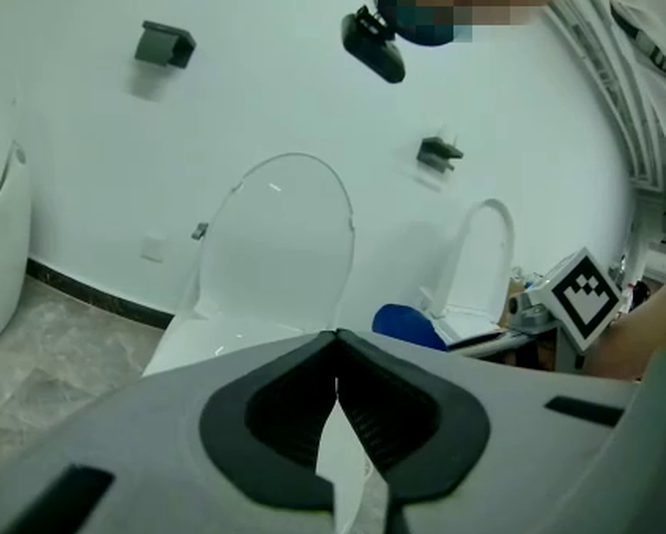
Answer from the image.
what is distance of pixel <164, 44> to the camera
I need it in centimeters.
about 42.2 centimeters
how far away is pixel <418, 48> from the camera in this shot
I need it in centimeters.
about 70.0 centimeters
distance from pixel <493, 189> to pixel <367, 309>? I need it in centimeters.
about 90.2 centimeters
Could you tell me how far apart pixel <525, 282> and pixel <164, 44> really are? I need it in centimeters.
about 198.2 centimeters
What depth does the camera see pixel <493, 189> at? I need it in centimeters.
about 107.7 centimeters
